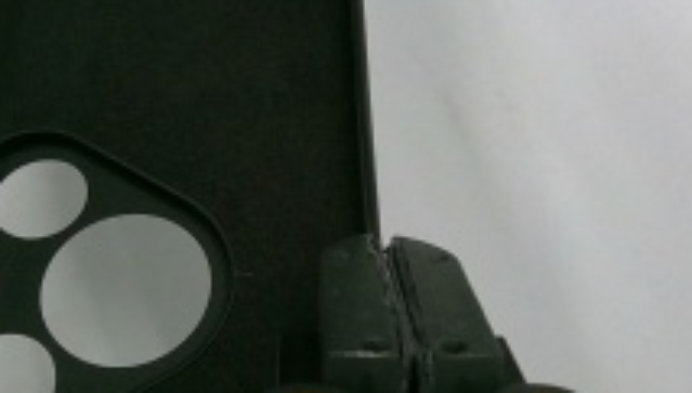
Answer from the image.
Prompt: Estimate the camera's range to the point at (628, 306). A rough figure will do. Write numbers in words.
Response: Two hundred thirteen millimetres

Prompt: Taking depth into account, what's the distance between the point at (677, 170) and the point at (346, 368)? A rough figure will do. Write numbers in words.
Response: One hundred ninety-three millimetres

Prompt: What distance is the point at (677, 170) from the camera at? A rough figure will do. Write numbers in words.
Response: Two hundred thirty-four millimetres

